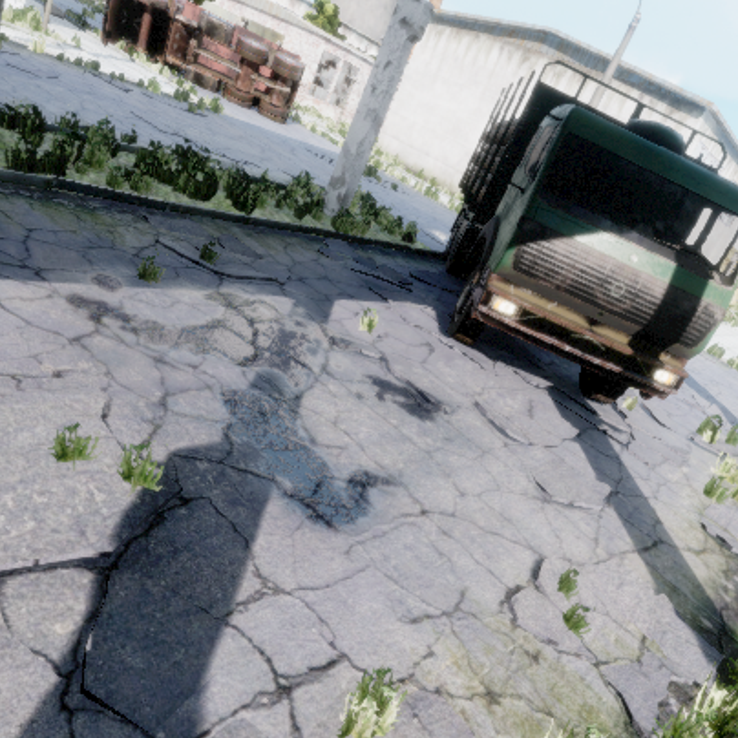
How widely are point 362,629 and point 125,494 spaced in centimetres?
162

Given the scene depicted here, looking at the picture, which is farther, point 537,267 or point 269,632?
point 537,267

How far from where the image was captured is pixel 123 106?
14950mm

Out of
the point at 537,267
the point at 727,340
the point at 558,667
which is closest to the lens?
the point at 558,667

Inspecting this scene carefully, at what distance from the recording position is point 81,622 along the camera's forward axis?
3.03 meters

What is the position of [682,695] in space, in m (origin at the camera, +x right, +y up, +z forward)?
(2.22, -2.28, 4.06)

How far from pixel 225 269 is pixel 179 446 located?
3.91 meters

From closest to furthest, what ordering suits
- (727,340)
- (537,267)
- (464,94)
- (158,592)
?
(158,592)
(537,267)
(727,340)
(464,94)

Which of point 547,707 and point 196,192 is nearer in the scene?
point 547,707

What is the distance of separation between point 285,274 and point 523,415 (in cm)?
385

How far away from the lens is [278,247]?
964 cm

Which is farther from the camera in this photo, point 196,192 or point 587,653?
point 196,192

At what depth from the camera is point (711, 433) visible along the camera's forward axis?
953 cm

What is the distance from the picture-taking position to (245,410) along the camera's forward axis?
5.14m

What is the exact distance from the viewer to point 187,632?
313cm

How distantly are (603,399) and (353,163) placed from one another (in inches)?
299

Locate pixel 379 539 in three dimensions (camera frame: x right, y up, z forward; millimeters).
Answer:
(97, -1213, 4318)

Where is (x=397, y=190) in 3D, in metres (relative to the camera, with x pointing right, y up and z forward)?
(1.19, 7.02, 22.40)

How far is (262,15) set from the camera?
42064 millimetres

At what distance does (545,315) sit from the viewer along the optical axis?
23.0ft

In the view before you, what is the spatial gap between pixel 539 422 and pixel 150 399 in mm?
4630

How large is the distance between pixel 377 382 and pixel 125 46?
84.5ft

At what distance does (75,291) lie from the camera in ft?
19.1
